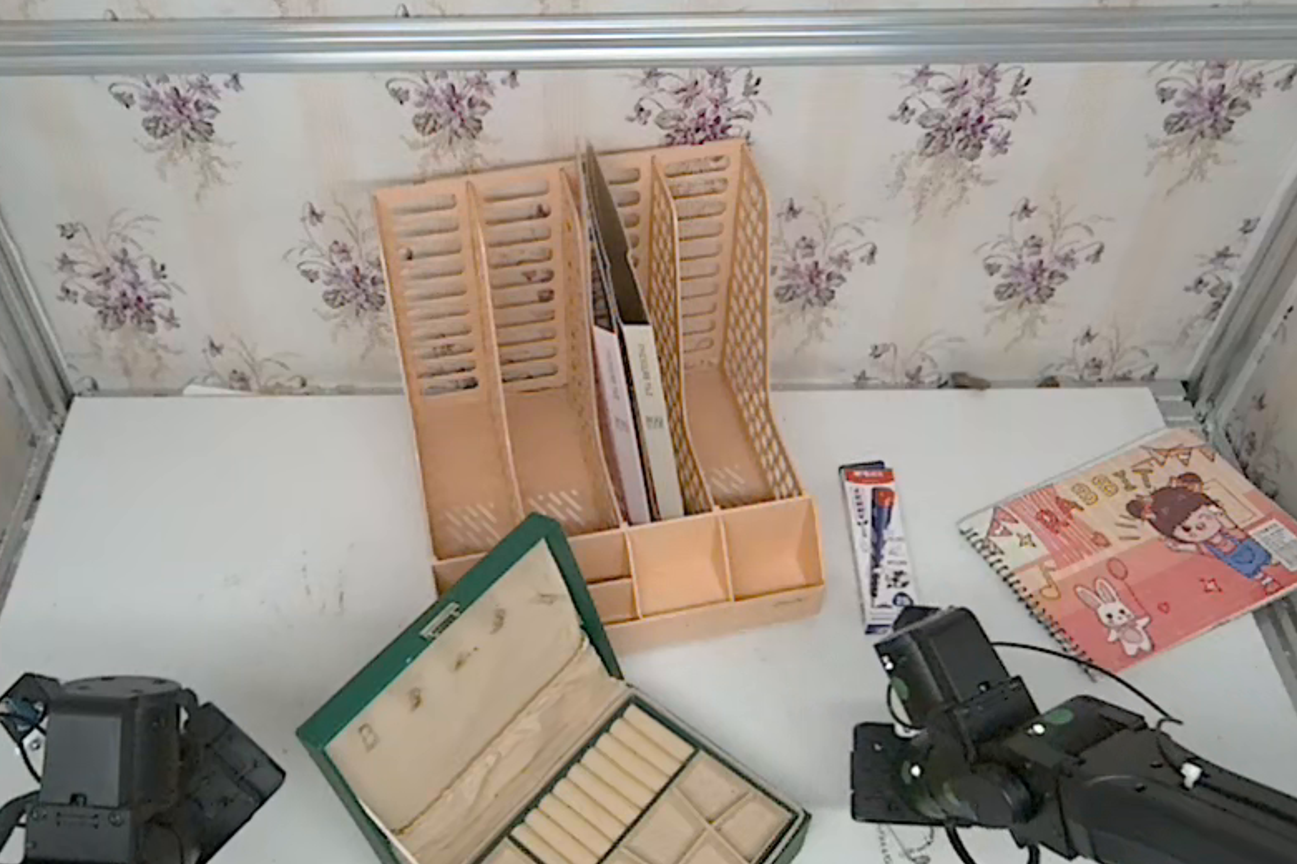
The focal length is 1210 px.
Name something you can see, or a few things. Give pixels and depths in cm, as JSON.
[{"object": "books in file organizer", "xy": [636, 391], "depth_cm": 90.2}, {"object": "peach plastic file organizer", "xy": [492, 291], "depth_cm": 113.1}]
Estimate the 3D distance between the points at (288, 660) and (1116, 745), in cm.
66.5
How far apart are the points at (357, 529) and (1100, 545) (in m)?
0.68
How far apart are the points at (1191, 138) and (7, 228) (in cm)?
107.2
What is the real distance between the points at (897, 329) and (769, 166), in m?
0.24
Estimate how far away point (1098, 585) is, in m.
1.07
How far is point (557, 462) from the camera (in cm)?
117.2
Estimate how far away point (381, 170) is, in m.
1.08
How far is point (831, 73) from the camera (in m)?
1.03
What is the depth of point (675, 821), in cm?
89.2
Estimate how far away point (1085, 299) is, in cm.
120.0
